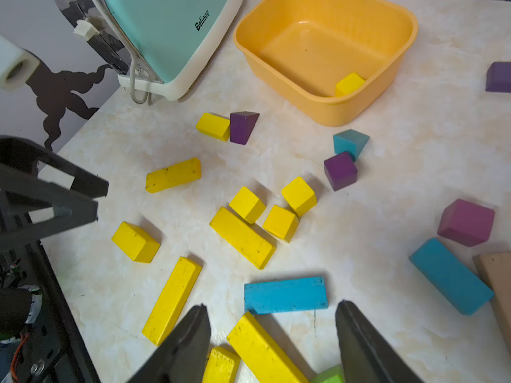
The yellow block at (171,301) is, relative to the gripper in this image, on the left.
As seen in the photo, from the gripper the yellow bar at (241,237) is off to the left.
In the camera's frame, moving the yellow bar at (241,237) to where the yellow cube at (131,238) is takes 15 cm left, 1 cm down and 3 cm forward.
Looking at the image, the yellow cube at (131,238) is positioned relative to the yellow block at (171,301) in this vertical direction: up.
